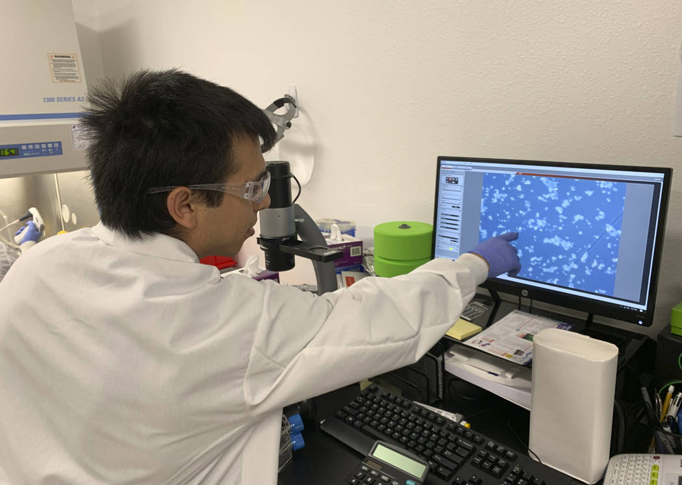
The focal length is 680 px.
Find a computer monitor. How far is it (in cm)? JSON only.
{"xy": [560, 228], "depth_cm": 125.9}
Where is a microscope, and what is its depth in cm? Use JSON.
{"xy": [291, 228], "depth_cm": 134.7}
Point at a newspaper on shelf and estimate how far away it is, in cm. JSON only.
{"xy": [514, 335], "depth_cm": 128.5}
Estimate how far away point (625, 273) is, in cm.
118.6
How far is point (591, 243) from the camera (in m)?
1.222
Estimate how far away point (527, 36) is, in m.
1.357
